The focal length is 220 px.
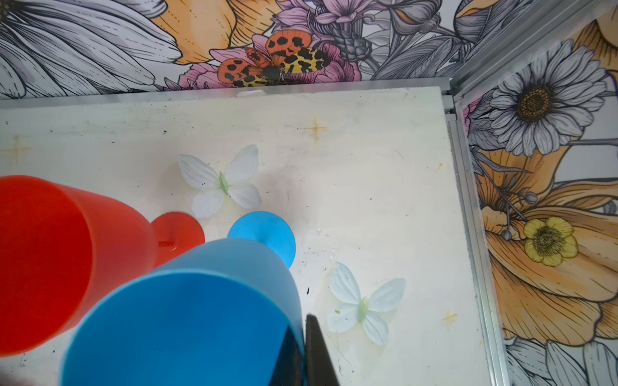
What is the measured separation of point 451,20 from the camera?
25.8 centimetres

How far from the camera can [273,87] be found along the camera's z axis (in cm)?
31.2

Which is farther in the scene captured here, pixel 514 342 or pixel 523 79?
pixel 514 342

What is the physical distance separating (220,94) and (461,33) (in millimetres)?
326

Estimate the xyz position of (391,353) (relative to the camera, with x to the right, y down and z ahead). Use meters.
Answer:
(0.116, 0.186, 0.284)

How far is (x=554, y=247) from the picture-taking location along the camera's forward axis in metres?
0.28

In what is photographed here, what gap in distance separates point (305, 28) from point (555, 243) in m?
0.39

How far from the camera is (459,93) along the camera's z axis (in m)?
0.35

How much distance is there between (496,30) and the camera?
286 mm

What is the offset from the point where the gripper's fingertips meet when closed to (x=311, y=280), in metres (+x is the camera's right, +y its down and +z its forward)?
(0.010, 0.045, 0.187)

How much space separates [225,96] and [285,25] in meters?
0.12

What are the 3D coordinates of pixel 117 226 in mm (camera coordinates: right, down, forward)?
(-116, 14, 134)

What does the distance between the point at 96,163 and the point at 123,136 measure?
0.145ft

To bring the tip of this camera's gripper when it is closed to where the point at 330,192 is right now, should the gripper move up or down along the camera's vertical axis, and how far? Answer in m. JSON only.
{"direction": "up", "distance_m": 0.062}

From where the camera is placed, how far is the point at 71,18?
20.0 cm

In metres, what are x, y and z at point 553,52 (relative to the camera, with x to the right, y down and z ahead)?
(0.297, -0.166, 0.257)

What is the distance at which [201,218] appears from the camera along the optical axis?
27.7 cm

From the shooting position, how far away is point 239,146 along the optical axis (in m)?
0.29

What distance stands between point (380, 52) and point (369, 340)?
0.36 meters

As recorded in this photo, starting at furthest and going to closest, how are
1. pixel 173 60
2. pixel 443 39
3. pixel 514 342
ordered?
pixel 514 342 → pixel 443 39 → pixel 173 60

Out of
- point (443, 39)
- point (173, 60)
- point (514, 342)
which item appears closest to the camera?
point (173, 60)

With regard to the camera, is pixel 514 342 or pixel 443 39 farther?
pixel 514 342

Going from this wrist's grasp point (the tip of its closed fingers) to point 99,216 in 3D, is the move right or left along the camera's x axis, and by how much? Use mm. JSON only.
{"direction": "left", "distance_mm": 117}

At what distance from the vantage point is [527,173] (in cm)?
29.6

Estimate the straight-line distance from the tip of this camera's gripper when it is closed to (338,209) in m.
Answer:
0.21

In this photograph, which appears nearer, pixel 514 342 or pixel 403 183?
pixel 403 183

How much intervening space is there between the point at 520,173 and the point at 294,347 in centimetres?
39.4
